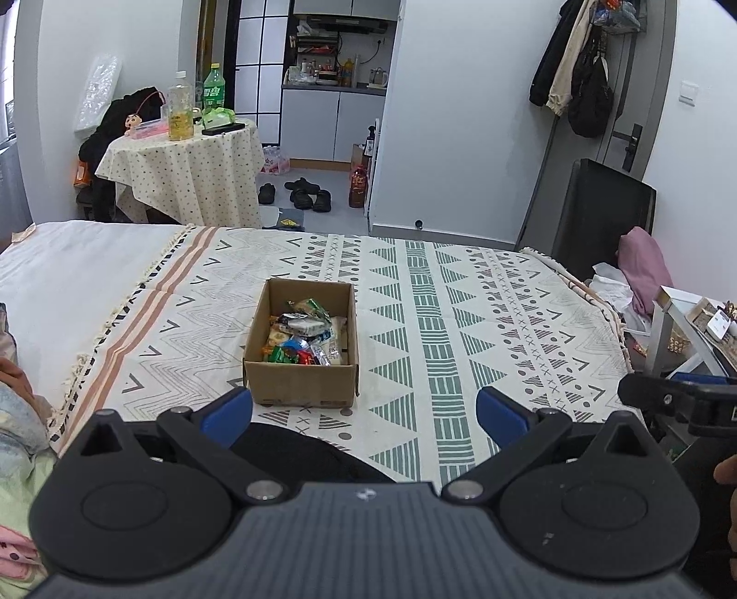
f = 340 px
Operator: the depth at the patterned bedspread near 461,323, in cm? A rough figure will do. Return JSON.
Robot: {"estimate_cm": 68}
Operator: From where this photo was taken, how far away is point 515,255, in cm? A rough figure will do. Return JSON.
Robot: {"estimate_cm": 94}
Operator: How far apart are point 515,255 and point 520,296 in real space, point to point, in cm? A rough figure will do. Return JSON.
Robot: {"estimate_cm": 22}
